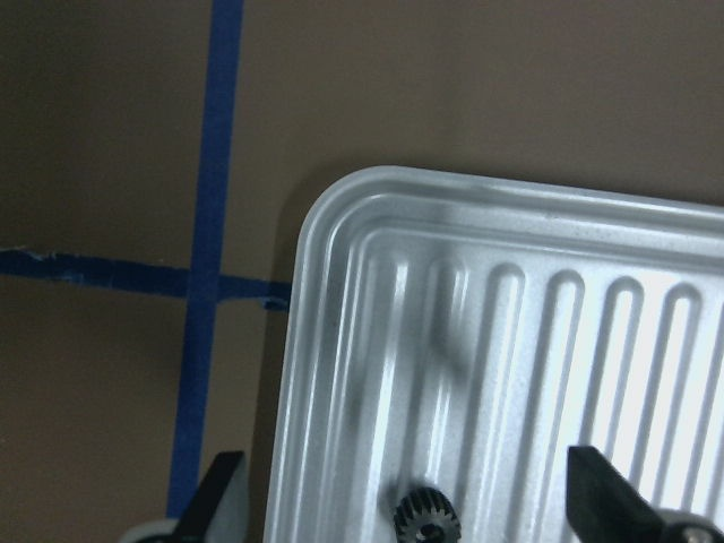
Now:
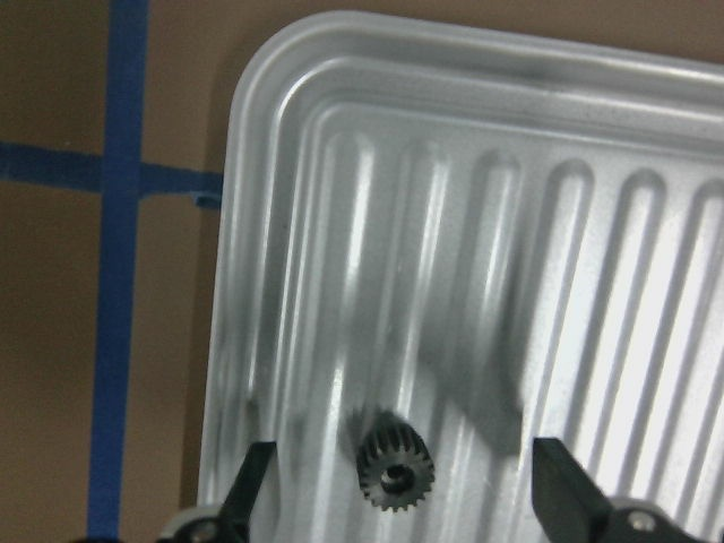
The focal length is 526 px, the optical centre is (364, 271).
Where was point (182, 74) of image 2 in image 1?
[255, 206]
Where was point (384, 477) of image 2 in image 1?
[418, 535]
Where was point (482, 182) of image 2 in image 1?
[494, 288]
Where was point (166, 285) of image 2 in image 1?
[237, 372]
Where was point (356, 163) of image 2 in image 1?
[393, 274]
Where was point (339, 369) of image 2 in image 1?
[379, 442]
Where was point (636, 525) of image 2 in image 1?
on the gripper
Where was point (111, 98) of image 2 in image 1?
[198, 225]
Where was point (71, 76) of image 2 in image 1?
[167, 208]
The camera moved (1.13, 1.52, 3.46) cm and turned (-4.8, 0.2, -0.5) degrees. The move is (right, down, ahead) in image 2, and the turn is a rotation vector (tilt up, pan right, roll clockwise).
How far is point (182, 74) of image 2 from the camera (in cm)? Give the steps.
Same point in image 1: (255, 206)
Lens distortion: small
Corrected for the turn = (255, 206) rotated by (4.8, -0.2, 0.5) degrees = (252, 160)
Parallax in y = 160 - 74 = 86 px
Pixels from centre = 160 - 271 = -111 px
Depth = (focal length · move down - pixels from centre · move ahead) / parallax = (526 · 1.52 - (-111) · 3.46) / 86 = (799.52 - (-384.06)) / 86 = 1183.58 / 86 = 13.8 cm
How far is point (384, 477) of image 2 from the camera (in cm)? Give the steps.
Same point in image 1: (418, 535)
Lens distortion: small
Corrected for the turn = (418, 535) rotated by (4.8, -0.2, 0.5) degrees = (412, 482)
Parallax in x = 412 - 384 = 28 px
Pixels from centre = 412 - 364 = 48 px
Depth = (focal length · move right - pixels from centre · move ahead) / parallax = (526 · 1.13 - 48 · 3.46) / 28 = (594.38 - 166.08) / 28 = 428.3 / 28 = 15.3 cm
